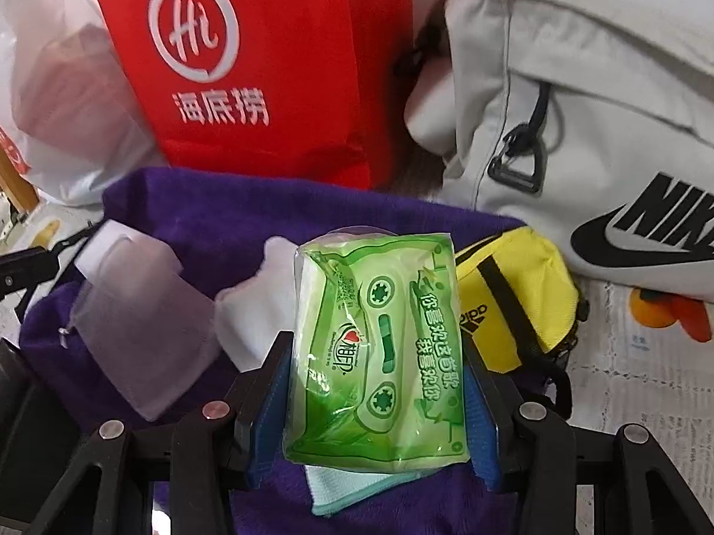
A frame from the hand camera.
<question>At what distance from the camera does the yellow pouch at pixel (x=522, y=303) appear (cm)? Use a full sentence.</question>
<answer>The yellow pouch at pixel (x=522, y=303) has a depth from the camera of 16 centimetres.</answer>
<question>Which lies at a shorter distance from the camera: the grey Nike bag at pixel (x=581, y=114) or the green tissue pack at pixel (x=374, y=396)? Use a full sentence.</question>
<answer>Of the two, the grey Nike bag at pixel (x=581, y=114) and the green tissue pack at pixel (x=374, y=396), the one nearest the camera is the green tissue pack.</answer>
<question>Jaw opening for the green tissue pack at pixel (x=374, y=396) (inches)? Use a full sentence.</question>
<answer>The real width of the green tissue pack at pixel (x=374, y=396) is roughly 2 inches.</answer>
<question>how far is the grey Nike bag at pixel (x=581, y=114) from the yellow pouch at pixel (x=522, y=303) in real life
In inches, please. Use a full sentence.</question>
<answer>distance from the yellow pouch at pixel (x=522, y=303) to the grey Nike bag at pixel (x=581, y=114) is roughly 4 inches</answer>
